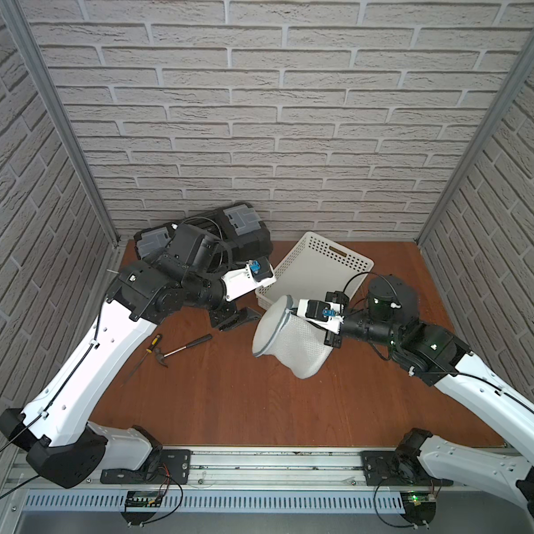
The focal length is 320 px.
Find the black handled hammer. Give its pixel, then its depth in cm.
(159, 355), 92.5 cm
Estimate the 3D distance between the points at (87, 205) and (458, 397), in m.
1.13
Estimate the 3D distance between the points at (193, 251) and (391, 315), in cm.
32.0
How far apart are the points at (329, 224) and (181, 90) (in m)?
0.68
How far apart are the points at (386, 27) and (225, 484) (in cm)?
111.9
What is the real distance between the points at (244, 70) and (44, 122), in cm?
54.5
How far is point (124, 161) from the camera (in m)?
1.02
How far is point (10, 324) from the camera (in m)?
0.73
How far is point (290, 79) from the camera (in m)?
0.83
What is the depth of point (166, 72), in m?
0.82
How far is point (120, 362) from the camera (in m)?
0.42
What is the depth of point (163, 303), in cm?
42.8
